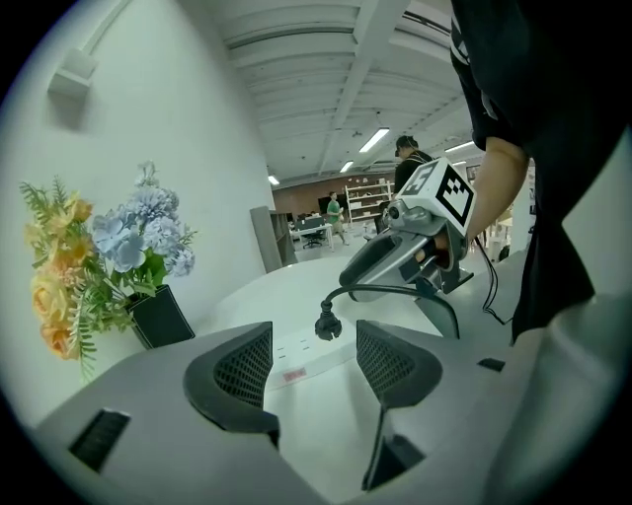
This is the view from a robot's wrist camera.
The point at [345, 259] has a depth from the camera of 545 millimeters.
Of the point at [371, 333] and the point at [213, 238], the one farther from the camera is the point at [213, 238].
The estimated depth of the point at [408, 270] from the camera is 146 millimeters.
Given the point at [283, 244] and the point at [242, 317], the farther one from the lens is the point at [283, 244].
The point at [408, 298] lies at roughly 265 millimeters from the camera.
